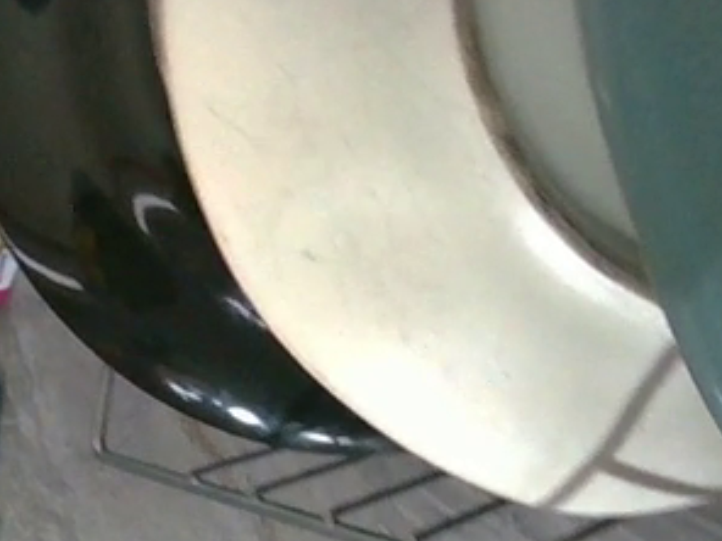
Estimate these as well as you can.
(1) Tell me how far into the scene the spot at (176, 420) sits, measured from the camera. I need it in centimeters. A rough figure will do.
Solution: 45 centimeters.
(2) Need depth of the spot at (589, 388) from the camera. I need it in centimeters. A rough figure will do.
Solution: 19 centimeters.
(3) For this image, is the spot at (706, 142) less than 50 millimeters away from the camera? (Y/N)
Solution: N.
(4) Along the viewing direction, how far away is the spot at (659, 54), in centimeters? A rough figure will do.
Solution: 11 centimeters.
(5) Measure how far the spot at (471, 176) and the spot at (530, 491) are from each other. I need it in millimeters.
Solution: 68 millimeters.
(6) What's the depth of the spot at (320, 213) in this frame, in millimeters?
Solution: 166 millimeters.
